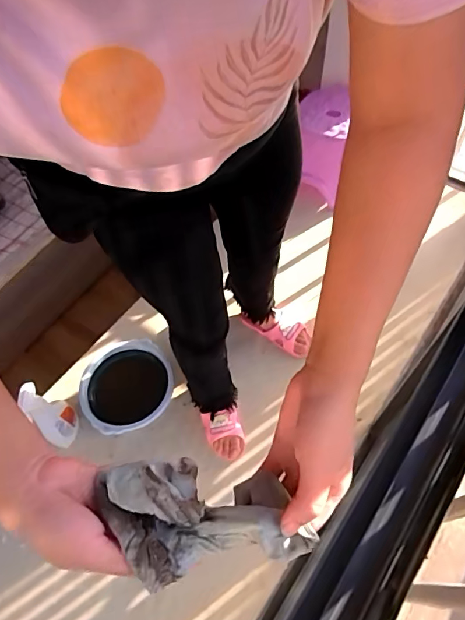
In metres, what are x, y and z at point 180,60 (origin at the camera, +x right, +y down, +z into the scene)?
(-0.032, -0.154, 0.274)

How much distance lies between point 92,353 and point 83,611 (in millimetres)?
580

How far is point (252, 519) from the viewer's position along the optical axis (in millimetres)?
305

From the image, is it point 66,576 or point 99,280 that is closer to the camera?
point 66,576

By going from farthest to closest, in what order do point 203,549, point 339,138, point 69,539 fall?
point 339,138, point 203,549, point 69,539

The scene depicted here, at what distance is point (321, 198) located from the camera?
1.455m

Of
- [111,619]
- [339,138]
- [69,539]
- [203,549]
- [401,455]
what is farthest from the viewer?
[339,138]

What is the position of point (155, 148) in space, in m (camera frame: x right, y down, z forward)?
(-0.054, -0.113, 0.313)

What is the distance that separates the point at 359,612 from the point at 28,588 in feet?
2.799

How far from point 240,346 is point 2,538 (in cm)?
74.9

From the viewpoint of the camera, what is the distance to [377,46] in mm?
282

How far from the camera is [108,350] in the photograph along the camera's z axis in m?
1.190

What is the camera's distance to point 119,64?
0.264 metres

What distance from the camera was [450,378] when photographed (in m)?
0.504

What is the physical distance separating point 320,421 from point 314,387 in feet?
0.083

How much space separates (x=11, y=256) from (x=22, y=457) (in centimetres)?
142.7

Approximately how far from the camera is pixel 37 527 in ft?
0.953

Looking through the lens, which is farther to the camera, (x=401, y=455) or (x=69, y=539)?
(x=401, y=455)

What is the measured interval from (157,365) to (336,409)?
2.858 feet

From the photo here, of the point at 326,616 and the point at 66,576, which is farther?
the point at 66,576

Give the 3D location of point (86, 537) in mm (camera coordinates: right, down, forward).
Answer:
(-98, 153, 299)

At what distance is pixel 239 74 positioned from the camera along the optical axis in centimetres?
27.7

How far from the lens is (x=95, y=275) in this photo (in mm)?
2039
